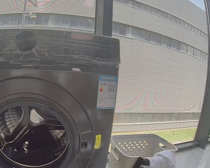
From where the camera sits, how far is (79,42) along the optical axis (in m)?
0.40

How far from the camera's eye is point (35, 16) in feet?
2.78

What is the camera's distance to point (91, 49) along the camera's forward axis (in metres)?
0.41

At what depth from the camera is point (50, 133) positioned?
1.361 feet

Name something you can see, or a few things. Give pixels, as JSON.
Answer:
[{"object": "basket", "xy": [137, 152]}]

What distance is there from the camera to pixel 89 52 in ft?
1.32
